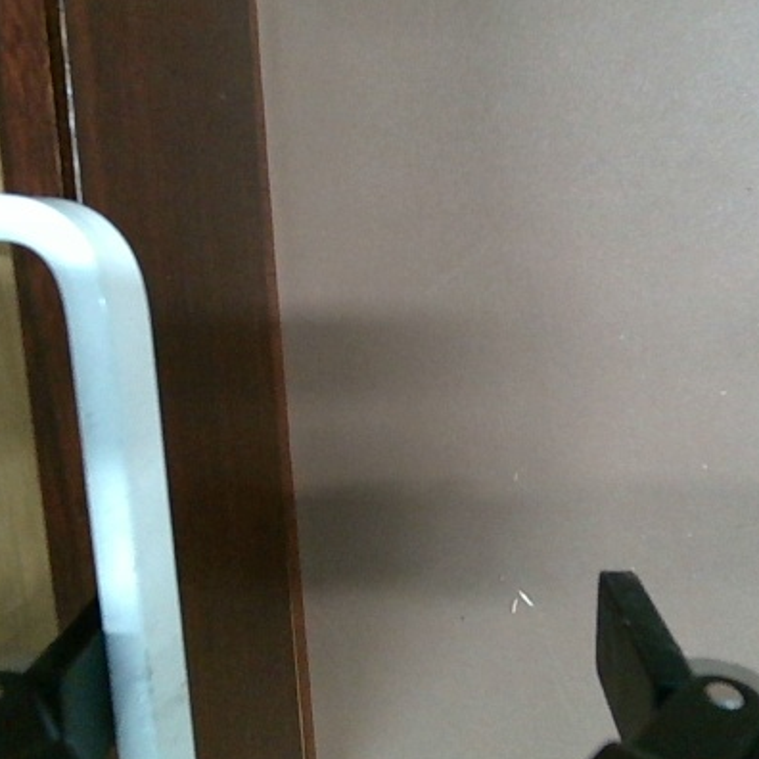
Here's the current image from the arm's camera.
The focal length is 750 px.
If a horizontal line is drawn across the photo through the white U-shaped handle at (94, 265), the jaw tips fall below it.
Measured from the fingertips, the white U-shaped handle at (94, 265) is 98 millimeters away.
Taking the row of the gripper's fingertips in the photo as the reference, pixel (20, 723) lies below it.
